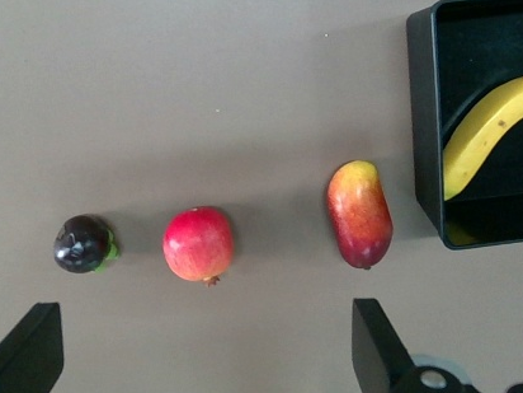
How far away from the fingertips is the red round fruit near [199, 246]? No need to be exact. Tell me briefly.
About 0.36 metres.
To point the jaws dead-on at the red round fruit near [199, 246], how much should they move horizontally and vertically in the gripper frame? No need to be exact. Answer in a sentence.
Move the gripper 0.03 metres to the left and 0.10 metres down.
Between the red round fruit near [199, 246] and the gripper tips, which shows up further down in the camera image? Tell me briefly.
The gripper tips are further down in the camera image.
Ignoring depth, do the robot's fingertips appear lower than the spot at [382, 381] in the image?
No.
